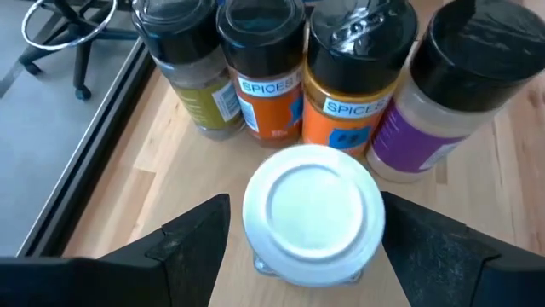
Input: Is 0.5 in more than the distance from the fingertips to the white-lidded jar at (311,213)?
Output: no
